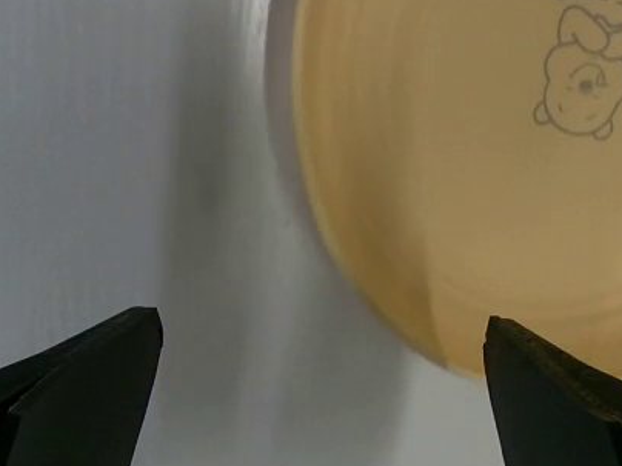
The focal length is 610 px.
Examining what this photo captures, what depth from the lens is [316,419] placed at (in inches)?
8.21

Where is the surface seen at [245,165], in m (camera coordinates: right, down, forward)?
(-0.019, -0.019, 0.177)

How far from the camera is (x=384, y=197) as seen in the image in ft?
0.595

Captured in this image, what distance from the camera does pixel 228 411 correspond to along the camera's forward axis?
0.201 m

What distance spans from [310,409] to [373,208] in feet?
0.250

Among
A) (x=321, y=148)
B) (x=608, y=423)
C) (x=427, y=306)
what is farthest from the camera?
(x=427, y=306)

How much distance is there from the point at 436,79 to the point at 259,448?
13.5 cm

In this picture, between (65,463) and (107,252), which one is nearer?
(65,463)

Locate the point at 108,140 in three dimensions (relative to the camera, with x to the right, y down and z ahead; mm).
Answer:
(-55, -25, 168)

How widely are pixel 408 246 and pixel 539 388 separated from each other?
0.284 ft

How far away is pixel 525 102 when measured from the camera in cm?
18.5

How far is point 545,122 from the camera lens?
189mm

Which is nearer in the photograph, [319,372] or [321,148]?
[321,148]

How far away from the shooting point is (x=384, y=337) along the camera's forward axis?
20.4 centimetres

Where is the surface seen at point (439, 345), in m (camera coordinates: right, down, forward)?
(0.040, 0.035, 0.185)

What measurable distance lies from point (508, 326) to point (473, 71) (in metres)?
0.085

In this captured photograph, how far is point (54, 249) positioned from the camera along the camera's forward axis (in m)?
0.174

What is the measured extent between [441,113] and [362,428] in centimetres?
11.3

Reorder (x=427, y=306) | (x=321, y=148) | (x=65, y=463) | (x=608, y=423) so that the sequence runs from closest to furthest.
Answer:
(x=608, y=423)
(x=65, y=463)
(x=321, y=148)
(x=427, y=306)

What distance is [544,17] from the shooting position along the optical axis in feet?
0.584

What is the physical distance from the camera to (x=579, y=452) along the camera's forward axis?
86 millimetres

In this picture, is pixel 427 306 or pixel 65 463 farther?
pixel 427 306

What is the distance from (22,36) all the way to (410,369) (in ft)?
0.508
